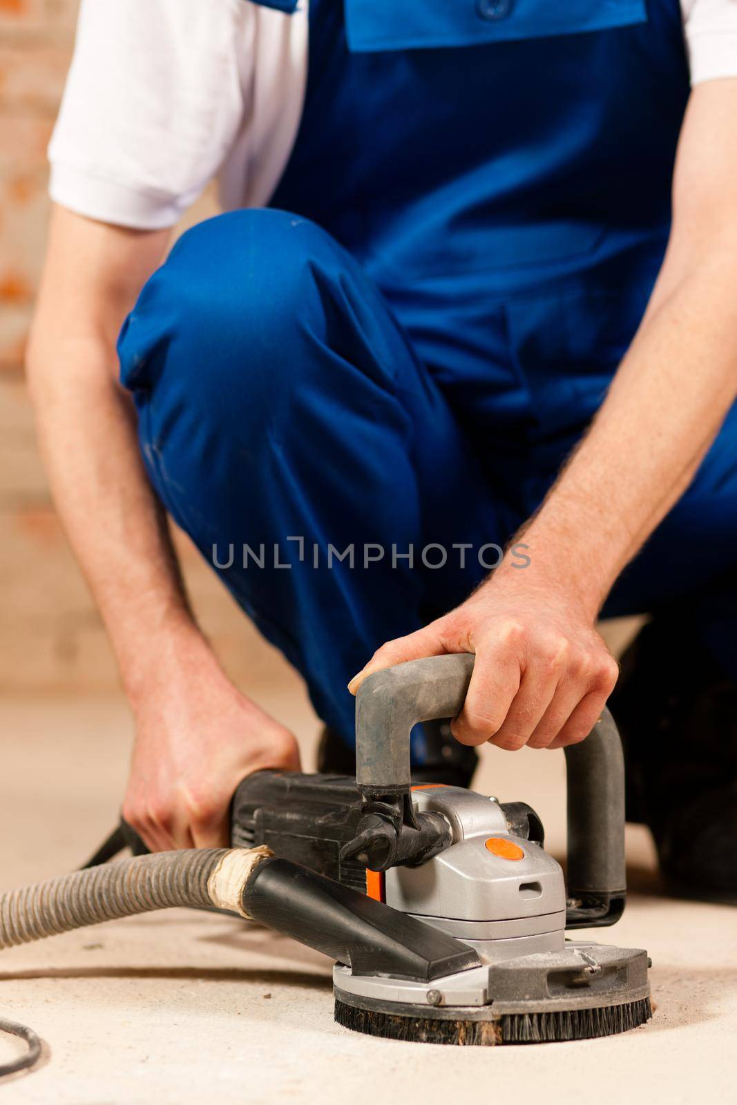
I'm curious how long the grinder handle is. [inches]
6.4
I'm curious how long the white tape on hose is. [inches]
1.5
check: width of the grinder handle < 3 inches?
no
